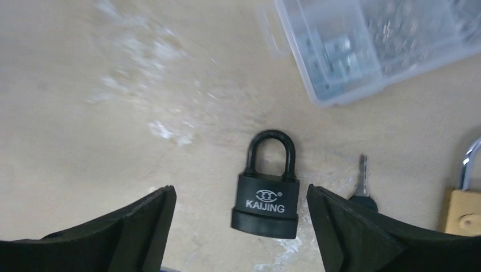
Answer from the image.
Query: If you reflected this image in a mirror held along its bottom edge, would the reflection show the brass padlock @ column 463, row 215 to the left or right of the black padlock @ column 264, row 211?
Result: right
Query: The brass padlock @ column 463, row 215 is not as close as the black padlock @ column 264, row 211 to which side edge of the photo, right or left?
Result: left
